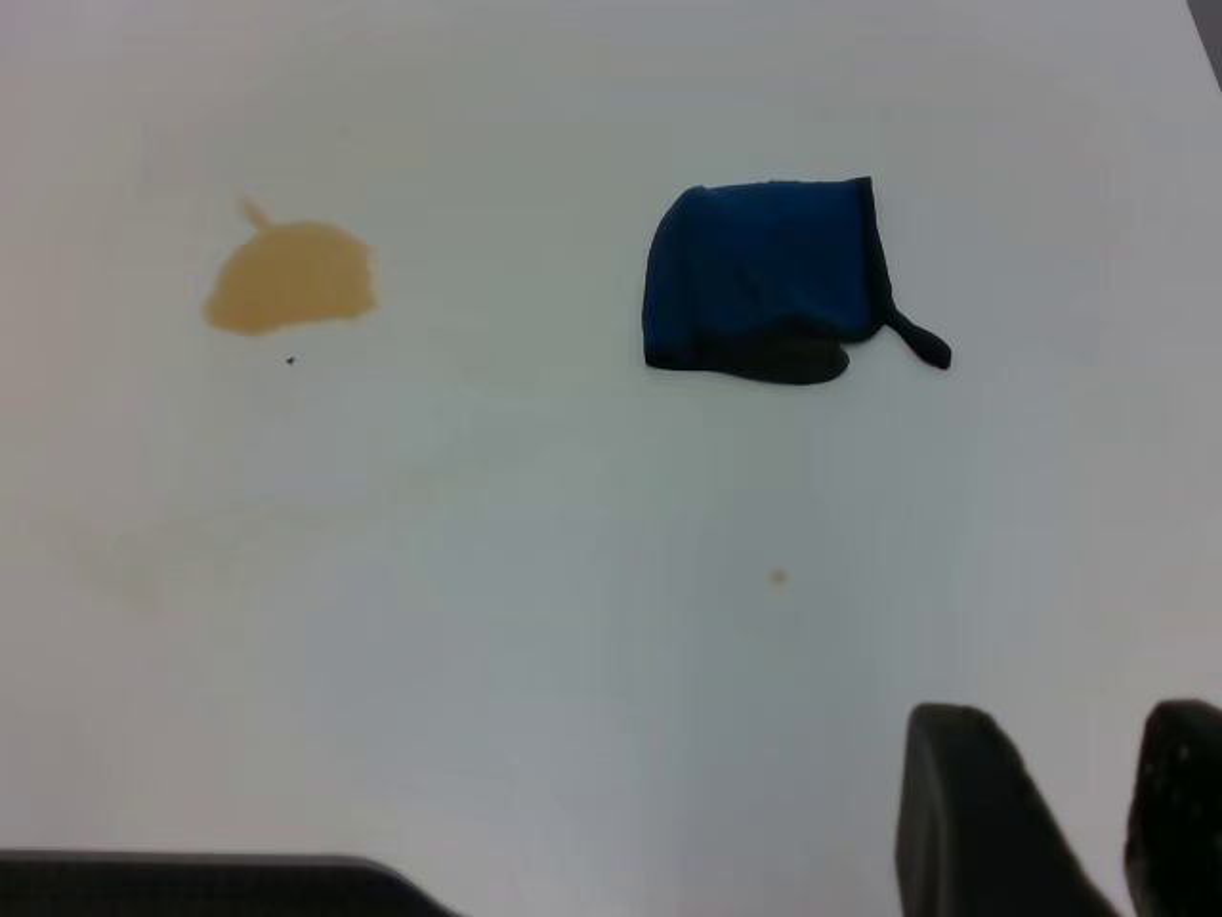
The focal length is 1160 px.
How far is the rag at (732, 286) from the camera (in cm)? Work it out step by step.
Actual size ~ 12.5 cm
Edge pixels: (644, 292), (888, 277)
Size in pixels = sqrt((888 - 644)**2 + (292 - 277)**2) = 244 px
Depth = focal length * actual size / size in pixels = 1160 * 12.5 / 244 = 59.4 cm
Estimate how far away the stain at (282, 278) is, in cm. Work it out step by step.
Actual size ~ 8.5 cm
Edge pixels: (226, 261), (373, 306)
Size in pixels = sqrt((373 - 226)**2 + (306 - 261)**2) = 154 px
Depth = focal length * actual size / size in pixels = 1160 * 8.5 / 154 = 64.0 cm
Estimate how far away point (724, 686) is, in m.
0.490
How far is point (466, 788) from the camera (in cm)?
47.0
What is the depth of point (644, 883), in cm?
44.9
